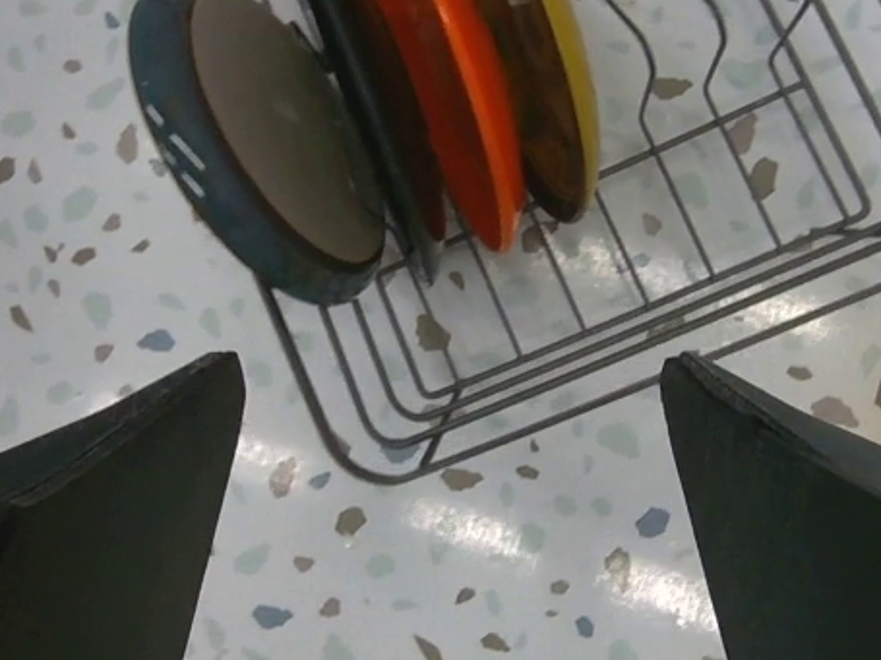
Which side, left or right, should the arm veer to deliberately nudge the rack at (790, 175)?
right
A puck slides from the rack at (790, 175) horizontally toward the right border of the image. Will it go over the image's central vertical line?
no
